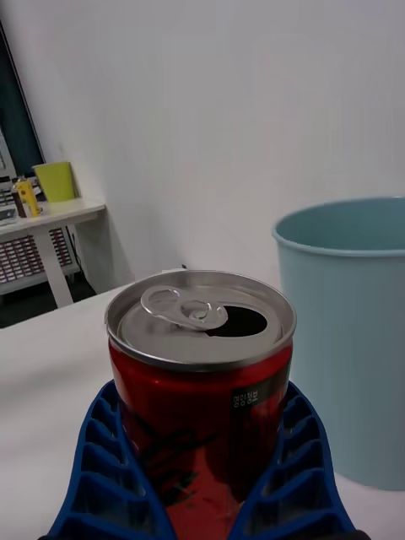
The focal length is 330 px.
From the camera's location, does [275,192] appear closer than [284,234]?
No

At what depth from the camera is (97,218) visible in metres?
1.753

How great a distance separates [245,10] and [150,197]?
58.5 centimetres

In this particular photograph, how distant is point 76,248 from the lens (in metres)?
3.034

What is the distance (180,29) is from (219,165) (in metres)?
0.247

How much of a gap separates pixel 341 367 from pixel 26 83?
303.8cm

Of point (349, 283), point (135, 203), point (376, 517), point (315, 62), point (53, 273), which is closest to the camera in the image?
point (349, 283)

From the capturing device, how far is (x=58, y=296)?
1.579 meters

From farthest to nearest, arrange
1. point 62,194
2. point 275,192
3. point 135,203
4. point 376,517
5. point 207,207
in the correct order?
point 62,194 → point 135,203 → point 207,207 → point 275,192 → point 376,517

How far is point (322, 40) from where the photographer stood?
35.3cm

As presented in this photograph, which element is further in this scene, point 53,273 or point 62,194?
point 62,194

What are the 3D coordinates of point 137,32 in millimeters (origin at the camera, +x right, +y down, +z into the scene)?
(-136, -530, 722)

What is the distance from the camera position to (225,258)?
69.6 cm

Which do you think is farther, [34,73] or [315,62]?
[34,73]

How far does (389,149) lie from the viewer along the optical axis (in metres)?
0.329

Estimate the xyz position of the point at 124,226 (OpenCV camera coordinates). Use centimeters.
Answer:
(-29.6, -18.3, 132.1)

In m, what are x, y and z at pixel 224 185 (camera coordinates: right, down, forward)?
(0.047, -0.160, 0.609)

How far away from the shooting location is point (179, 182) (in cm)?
77.3

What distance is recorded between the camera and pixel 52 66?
154.7 centimetres

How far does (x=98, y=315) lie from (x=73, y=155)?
1.360 m

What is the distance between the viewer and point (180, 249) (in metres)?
0.890

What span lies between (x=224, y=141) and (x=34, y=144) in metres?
3.118

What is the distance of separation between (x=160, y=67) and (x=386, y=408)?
718mm
